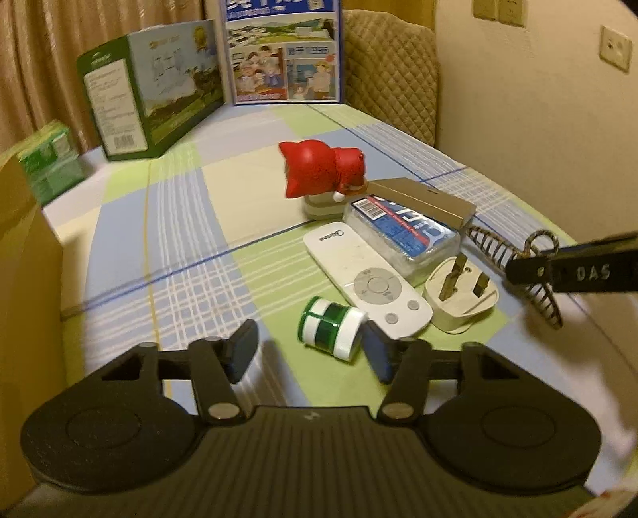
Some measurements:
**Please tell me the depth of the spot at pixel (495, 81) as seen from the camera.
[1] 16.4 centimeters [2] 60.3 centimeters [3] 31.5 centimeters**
[2] 60.3 centimeters

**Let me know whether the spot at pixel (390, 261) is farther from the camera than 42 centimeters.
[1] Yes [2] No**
[2] No

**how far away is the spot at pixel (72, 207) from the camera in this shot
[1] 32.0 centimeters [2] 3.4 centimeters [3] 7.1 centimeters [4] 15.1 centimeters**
[1] 32.0 centimeters

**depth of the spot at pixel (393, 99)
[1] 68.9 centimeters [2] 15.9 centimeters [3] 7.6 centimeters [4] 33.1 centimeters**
[1] 68.9 centimeters

